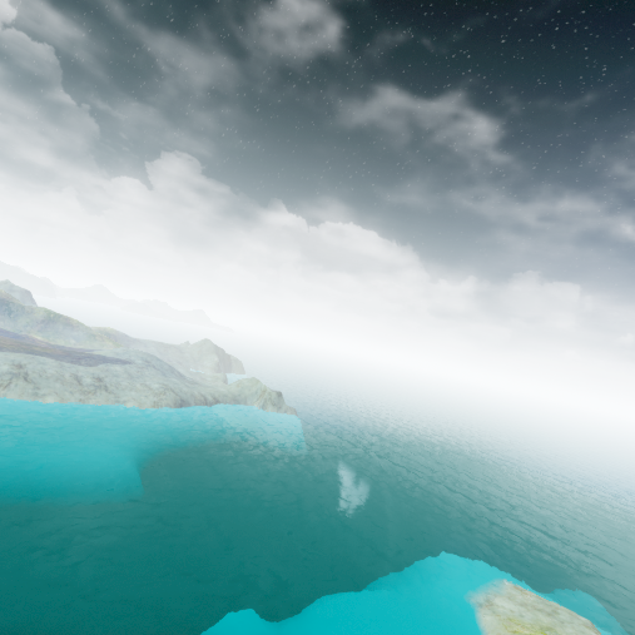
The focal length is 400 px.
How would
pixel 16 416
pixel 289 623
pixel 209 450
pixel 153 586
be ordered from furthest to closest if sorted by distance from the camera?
pixel 209 450 > pixel 16 416 > pixel 153 586 > pixel 289 623

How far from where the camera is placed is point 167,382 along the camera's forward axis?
53884mm

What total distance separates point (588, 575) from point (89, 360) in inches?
2687

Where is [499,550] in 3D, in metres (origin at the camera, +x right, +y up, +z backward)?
(23.71, -30.26, -53.63)

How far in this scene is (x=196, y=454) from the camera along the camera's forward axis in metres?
51.2

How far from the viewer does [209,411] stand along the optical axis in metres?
55.3

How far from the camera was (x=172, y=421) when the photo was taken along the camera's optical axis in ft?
159

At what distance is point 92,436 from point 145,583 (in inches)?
521

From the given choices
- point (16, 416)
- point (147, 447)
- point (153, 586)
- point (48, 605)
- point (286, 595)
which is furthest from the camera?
point (147, 447)

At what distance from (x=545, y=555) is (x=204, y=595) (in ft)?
152

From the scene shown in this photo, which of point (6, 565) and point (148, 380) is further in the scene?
point (148, 380)

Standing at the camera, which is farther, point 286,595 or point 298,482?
point 298,482

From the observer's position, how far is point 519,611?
21.6 meters

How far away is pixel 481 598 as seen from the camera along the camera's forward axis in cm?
2253

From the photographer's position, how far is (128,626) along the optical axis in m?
29.2

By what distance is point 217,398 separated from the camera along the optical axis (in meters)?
57.9

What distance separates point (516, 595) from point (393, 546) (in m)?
27.2

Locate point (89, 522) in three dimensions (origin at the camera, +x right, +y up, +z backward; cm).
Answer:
(-1719, -1550, -3193)

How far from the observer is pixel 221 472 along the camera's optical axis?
2112 inches

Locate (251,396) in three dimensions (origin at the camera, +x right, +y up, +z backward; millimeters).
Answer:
(-10033, -12020, -62435)

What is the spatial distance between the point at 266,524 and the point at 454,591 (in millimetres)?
28320

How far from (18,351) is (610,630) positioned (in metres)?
57.9

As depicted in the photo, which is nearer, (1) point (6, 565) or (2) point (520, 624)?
(2) point (520, 624)
